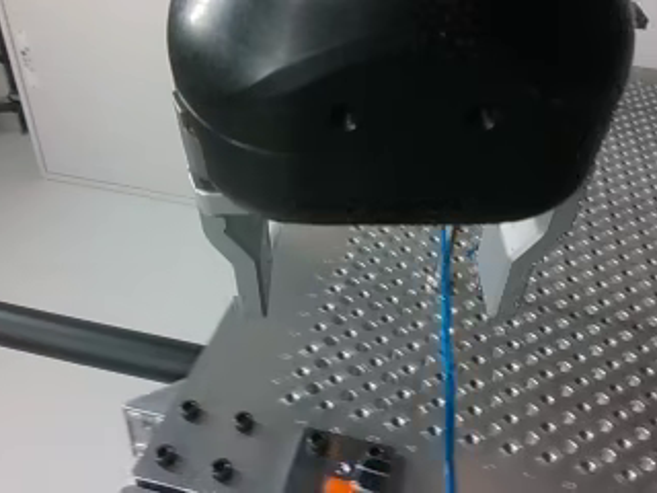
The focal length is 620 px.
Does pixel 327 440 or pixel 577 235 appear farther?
pixel 577 235

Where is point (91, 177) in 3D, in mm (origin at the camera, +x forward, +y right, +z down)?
(1776, -670, -194)

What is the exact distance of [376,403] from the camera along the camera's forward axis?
0.350 metres

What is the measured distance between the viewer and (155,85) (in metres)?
1.544

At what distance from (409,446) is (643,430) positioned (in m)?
0.133

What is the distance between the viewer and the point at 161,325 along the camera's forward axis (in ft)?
4.530

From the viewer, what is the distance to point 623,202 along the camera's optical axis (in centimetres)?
53.9

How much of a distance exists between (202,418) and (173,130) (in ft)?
4.512

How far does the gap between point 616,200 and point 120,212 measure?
141.6cm

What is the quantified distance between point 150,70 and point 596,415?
140.7 centimetres

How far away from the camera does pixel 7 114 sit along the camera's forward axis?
6.495 feet

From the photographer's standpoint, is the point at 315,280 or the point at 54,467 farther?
the point at 54,467

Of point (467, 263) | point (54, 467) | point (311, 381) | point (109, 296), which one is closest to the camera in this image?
point (311, 381)

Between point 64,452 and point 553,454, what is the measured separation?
3.419ft

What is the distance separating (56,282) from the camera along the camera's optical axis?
4.824ft

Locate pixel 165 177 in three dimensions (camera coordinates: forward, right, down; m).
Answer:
(1.712, -0.446, -0.188)

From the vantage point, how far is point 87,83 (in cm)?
159.1

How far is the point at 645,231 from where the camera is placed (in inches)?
19.88

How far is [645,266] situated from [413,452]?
0.257 meters

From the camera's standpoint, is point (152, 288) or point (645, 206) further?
point (152, 288)

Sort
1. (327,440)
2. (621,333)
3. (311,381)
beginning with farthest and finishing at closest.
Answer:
(621,333), (311,381), (327,440)

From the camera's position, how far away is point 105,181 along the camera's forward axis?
1.770 m

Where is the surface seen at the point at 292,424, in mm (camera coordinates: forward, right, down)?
(332, -19, 95)
